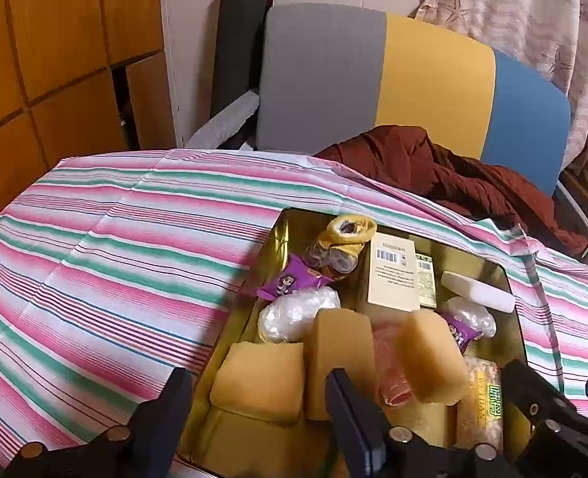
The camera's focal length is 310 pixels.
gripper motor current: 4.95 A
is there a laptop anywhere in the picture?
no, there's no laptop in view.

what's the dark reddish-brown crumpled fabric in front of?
it's in front of the big grey, yellow and blue panels at the back.

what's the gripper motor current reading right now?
the gripper motor current is 4.95 A.

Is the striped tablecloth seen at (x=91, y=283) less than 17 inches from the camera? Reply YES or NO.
YES

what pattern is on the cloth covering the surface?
colorful stripes

